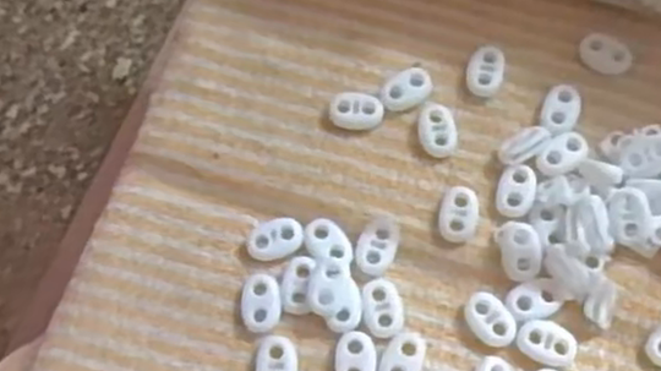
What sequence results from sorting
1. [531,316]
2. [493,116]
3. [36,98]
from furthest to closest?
[36,98]
[493,116]
[531,316]

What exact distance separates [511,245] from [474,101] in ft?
0.22

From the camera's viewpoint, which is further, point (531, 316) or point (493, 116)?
point (493, 116)

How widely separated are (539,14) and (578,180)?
0.08 m

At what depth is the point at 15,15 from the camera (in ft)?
3.24

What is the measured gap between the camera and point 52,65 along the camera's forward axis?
0.96 m

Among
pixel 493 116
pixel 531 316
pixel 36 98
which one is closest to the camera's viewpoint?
pixel 531 316

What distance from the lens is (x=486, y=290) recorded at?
1.100 ft

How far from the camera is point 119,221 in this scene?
0.35 m

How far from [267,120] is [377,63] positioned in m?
0.05

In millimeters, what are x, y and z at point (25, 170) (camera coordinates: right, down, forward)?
(-313, -15, 918)

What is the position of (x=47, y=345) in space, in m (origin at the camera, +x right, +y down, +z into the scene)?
(-0.107, 0.061, 0.334)

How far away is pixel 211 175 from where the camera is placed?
0.36 m

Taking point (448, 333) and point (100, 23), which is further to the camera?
point (100, 23)

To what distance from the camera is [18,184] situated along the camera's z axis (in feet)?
3.00

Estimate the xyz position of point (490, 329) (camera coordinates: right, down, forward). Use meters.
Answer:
(0.060, 0.054, 0.325)

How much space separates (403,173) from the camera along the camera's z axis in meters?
0.36

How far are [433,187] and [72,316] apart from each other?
5.89 inches

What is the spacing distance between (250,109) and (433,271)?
10.1 cm

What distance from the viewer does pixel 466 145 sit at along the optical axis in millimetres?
357

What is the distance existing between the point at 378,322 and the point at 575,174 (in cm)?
9.9

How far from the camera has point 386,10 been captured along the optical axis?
15.11 inches

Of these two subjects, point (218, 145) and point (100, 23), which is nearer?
point (218, 145)
